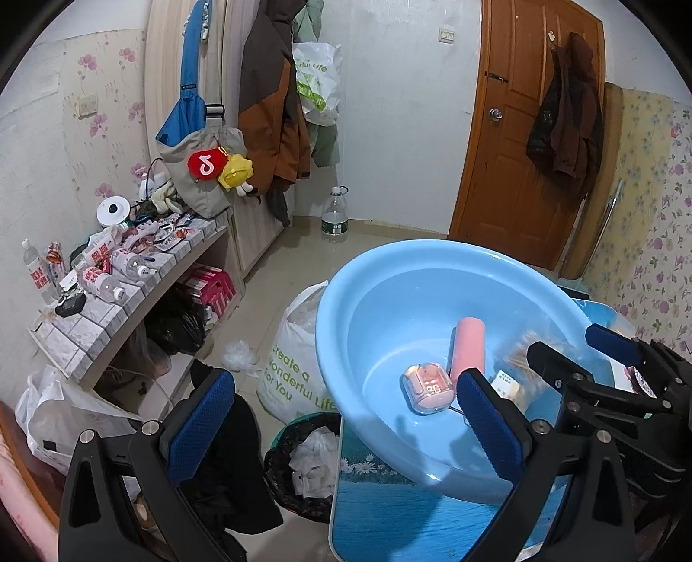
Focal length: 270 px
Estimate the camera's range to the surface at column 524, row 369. The depth is 21.3 centimeters.
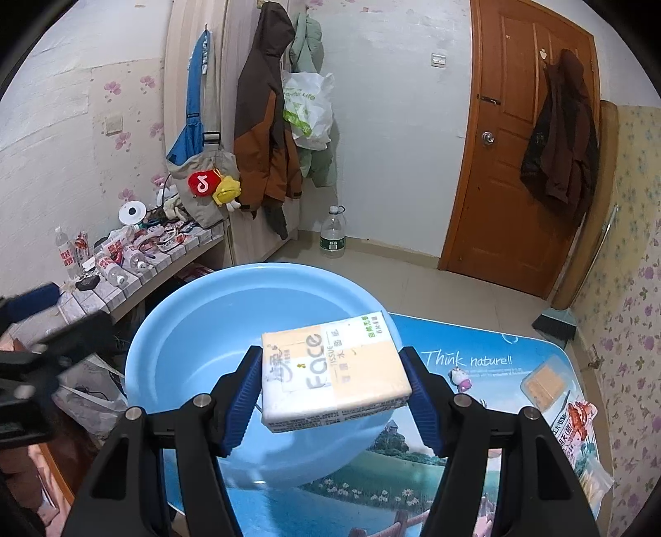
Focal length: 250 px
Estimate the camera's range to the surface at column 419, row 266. The depth is 162.5 centimeters.
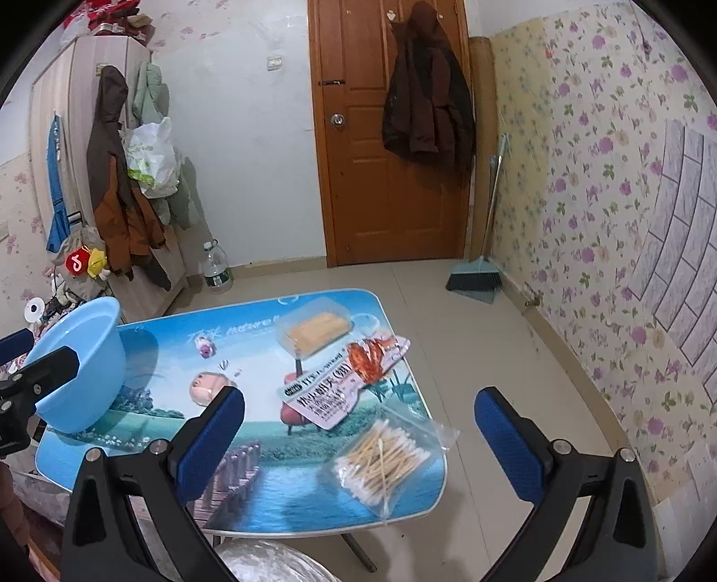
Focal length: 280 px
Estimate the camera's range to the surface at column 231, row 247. The depth is 161.8 centimeters.
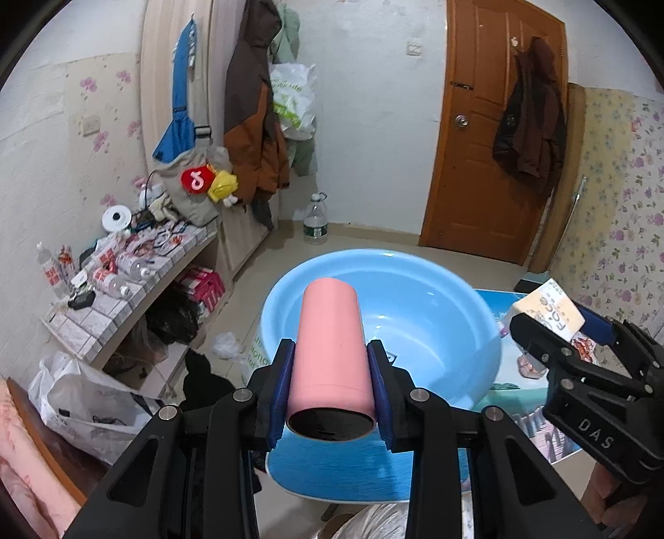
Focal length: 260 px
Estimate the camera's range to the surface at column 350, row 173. The depth is 153.7 centimeters.
